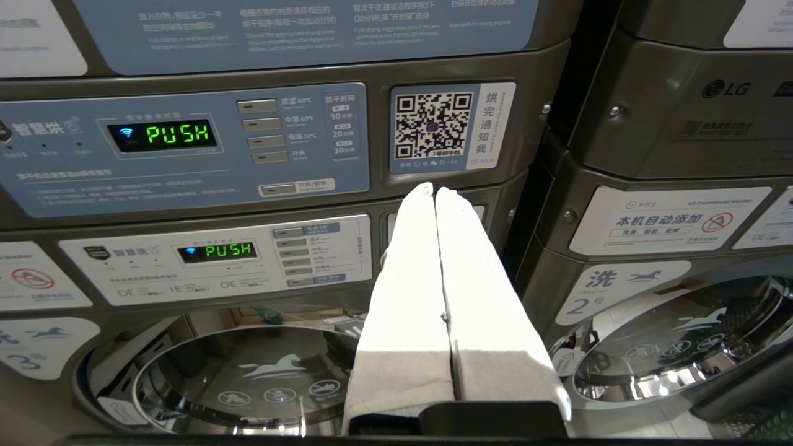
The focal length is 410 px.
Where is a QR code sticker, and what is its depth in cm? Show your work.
Pixel: (433, 113)
Endpoints: (395, 126), (468, 124)
Size in the image = sqrt((468 - 395)^2 + (126 - 124)^2) = 73 px
True size ≈ 6.3 cm
Distance = focal length * true size / size in the image = 410 * 6.3 / 73 = 35.4 cm
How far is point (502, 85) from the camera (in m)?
0.323
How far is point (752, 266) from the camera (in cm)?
57.6
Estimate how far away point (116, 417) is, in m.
0.665
